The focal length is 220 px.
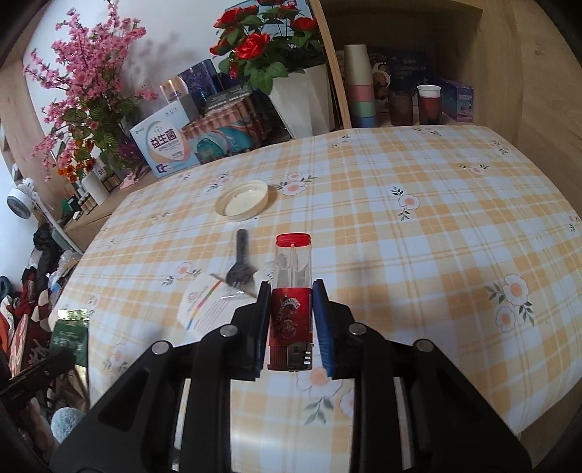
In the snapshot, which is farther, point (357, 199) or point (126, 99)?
point (126, 99)

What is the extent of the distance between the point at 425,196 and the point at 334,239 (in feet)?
0.470

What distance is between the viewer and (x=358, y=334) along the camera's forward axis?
2.92 inches

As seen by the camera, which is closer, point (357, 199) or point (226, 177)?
point (357, 199)

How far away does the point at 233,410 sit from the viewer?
5.60 inches

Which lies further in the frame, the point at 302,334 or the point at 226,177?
the point at 226,177

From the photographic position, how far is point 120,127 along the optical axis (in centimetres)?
76.5

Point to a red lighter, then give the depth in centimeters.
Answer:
(292, 291), 11.9 centimeters

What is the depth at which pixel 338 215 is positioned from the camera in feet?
0.911

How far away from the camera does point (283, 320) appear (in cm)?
11.1

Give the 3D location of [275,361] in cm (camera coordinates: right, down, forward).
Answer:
(-0.8, 6.5, 10.0)

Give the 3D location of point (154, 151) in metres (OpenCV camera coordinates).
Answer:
(-0.495, -0.294, 0.660)

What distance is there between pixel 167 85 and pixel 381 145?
0.732 metres

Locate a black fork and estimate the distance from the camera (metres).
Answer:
(240,262), 0.255 metres

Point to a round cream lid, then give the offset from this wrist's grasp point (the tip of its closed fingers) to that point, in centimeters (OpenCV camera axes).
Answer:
[242,200], offset (-8.2, -9.0, 23.2)

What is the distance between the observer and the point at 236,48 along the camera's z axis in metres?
0.330

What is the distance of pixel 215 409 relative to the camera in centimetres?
4.2

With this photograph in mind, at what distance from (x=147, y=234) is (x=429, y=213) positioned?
1.598 ft

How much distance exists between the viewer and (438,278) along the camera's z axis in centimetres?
17.8

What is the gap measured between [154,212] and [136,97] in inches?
28.32
